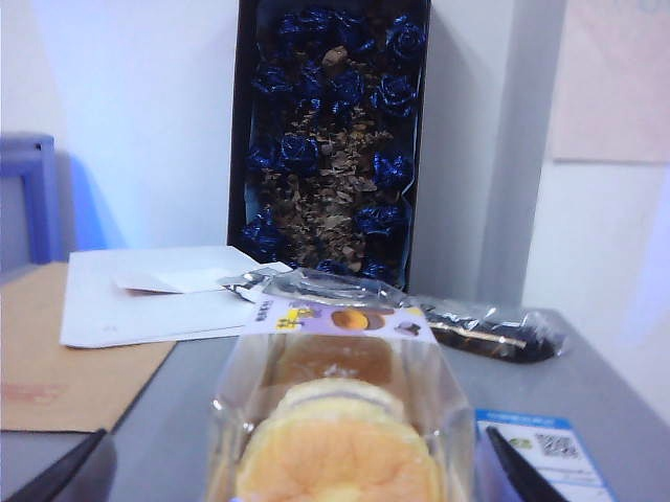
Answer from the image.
1. what is distance of the spot at x=473, y=265 to the camera
(A) 114.0cm (B) 67.6cm
(B)
2. Check whether the spot at x=185, y=464 lies at a greater depth than the spot at x=220, y=211.
(A) Yes (B) No
(B)
3. Looking at this photo, is the spot at x=652, y=270 farther from the camera than the spot at x=148, y=306?
(A) Yes (B) No
(A)
4. Along the viewing direction, how far away is the spot at x=653, y=298?
(A) 47.8cm (B) 28.7cm (C) 17.2cm
(A)
5. Estimate how far from the lens the spot at x=275, y=266 is.
(A) 91.7cm (B) 42.1cm
(B)
6. Straight-line distance, the spot at x=220, y=211 to the spot at x=652, y=270?
(A) 174.8cm (B) 53.6cm (C) 29.7cm (D) 96.8cm
(B)
